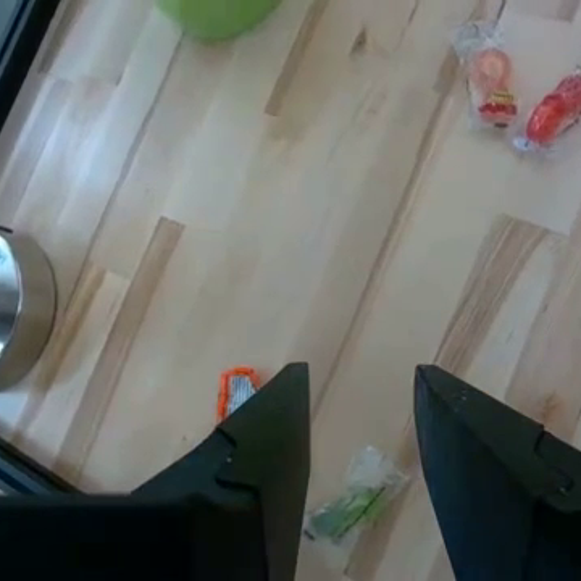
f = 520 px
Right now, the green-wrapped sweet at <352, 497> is 22.7 centimeters from the gripper tips.
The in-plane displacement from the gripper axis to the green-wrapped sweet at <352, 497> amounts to 1.1 centimeters to the right and 16.5 centimeters down.
